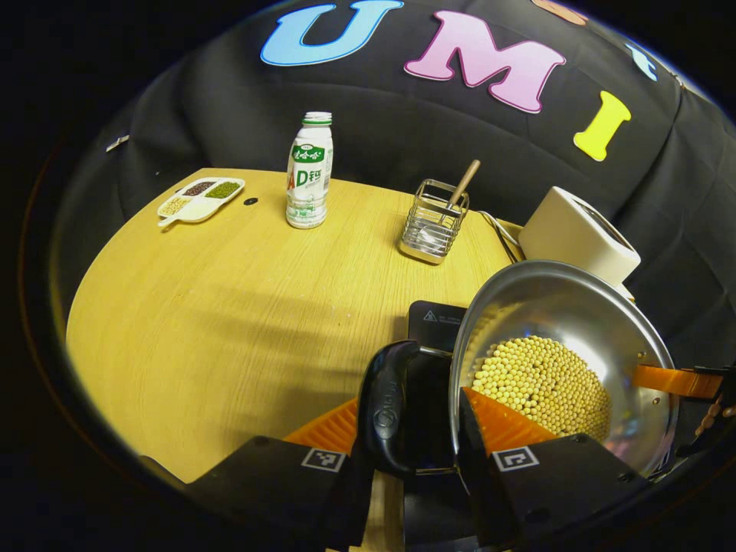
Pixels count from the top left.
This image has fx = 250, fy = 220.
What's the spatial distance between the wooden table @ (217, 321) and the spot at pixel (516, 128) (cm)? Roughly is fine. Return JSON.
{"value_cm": 72}
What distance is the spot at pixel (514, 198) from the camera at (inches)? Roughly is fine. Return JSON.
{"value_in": 22}
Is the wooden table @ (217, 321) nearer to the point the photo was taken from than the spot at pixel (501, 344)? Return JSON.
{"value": false}
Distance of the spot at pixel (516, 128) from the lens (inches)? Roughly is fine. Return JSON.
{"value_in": 16}
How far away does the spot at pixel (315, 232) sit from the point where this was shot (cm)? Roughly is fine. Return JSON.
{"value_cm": 38}
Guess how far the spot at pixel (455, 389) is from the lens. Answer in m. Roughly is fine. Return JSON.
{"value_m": 0.10}
